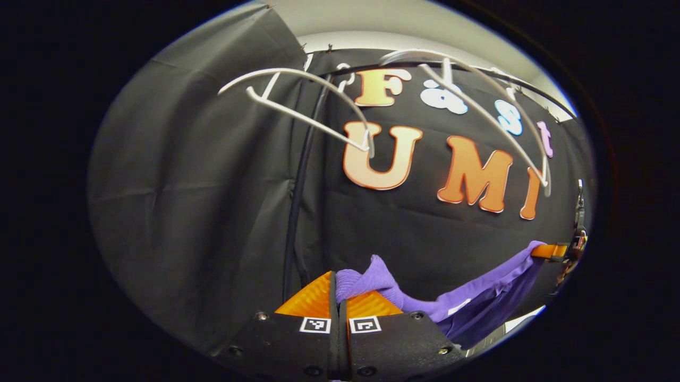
Question: please estimate depth for the surface at (443, 232)
[1] 1.19 m [2] 0.59 m
Answer: [2]

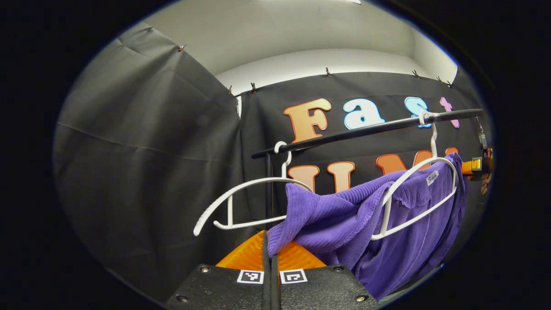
Question: please estimate depth for the surface at (312, 169)
[1] 0.37 m [2] 0.63 m [3] 0.22 m
Answer: [2]

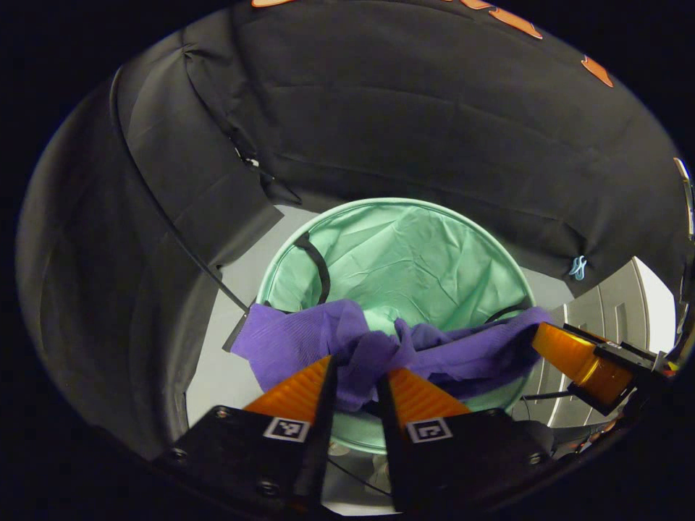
Question: please estimate depth for the surface at (211, 228)
[1] 0.61 m [2] 0.42 m
Answer: [1]

